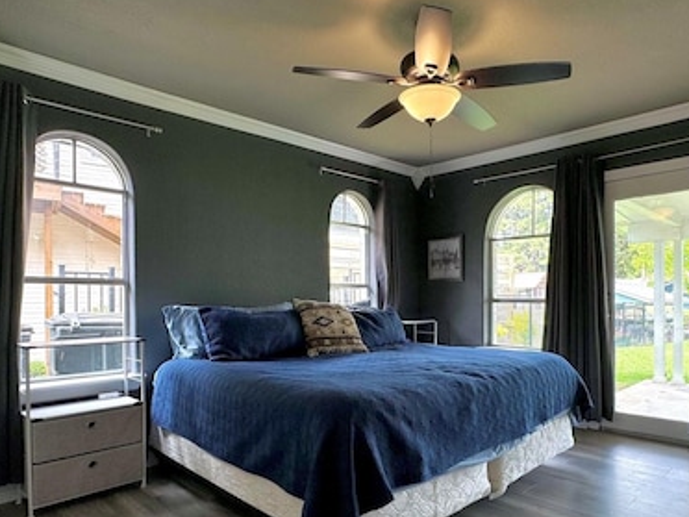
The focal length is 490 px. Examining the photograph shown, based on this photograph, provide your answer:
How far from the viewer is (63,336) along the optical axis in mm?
3342

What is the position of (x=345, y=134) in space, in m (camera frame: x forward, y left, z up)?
(4.42, -0.05, 1.05)

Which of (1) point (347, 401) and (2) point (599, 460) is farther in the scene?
(2) point (599, 460)

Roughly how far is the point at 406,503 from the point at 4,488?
2308 millimetres

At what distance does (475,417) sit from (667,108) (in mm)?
2868

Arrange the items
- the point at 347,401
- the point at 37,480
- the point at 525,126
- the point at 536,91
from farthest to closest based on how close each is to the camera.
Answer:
the point at 525,126
the point at 536,91
the point at 37,480
the point at 347,401

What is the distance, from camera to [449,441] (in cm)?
224

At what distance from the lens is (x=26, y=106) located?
3122mm

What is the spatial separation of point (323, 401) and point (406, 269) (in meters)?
3.38

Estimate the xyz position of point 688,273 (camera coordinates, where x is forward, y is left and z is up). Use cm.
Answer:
(349, -266, -12)

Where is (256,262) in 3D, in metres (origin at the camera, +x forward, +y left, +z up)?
(4.17, 0.68, -0.05)

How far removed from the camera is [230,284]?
13.1 ft

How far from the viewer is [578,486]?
2.69m

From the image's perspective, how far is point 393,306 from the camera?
490 cm

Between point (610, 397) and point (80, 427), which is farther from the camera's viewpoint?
point (610, 397)

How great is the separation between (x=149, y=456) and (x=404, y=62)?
296 cm

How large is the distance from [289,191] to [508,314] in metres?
2.38

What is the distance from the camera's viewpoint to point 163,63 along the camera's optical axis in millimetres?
3254

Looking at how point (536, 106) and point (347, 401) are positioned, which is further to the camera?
point (536, 106)

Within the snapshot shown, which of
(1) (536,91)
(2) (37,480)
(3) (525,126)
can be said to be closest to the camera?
(2) (37,480)

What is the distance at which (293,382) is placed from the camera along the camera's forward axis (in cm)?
237

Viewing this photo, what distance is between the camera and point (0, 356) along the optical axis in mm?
2872

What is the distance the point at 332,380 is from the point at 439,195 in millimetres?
3408
